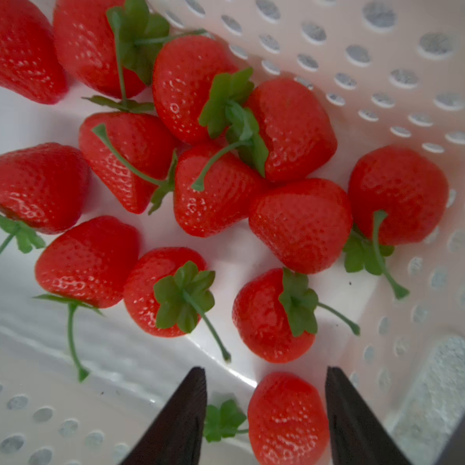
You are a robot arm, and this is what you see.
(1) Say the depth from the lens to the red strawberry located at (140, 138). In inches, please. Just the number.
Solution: 4
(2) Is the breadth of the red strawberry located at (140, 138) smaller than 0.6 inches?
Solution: No
